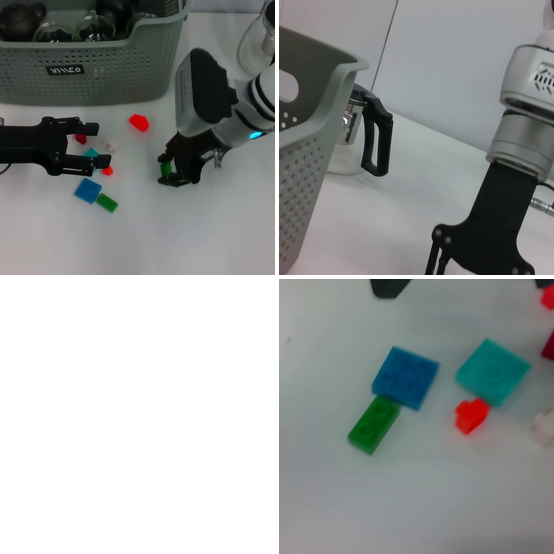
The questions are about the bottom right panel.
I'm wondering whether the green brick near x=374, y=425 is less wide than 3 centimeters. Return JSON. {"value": true}
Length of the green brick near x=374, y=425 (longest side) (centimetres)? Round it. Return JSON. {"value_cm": 3}
